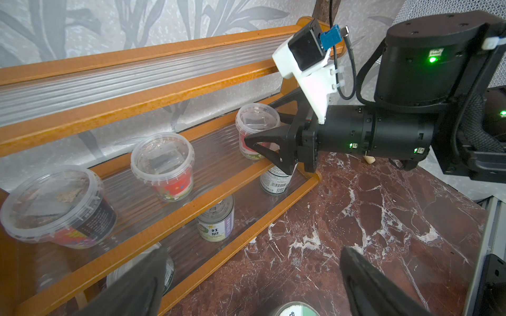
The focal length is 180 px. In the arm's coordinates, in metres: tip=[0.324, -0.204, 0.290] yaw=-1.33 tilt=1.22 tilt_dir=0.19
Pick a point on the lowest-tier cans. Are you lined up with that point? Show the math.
Lowest-tier cans: pixel (216, 221)
Where the gripper would land, going straight down: (233, 308)
Offset right in the image ≈ -0.038 m
Offset up in the image ≈ 0.097 m
Image right, in the arm's axes = (cos(yaw), sin(yaw)) = (cos(-1.33), sin(-1.33)) = (0.238, -0.971)
Image up, in the arm's axes = (-sin(yaw), cos(yaw)) = (0.971, 0.238)
Move = offset right × image right + offset up × image up = -0.038 × (0.238, -0.971) + 0.097 × (0.971, 0.238) = (0.085, 0.060) m
New position = tip + move = (0.324, -0.204) + (0.085, 0.060) = (0.409, -0.144) m
Distance to move = √(0.085² + 0.060²) = 0.104 m
Lined up (within 0.02 m)? 0.104 ≥ 0.02, so no
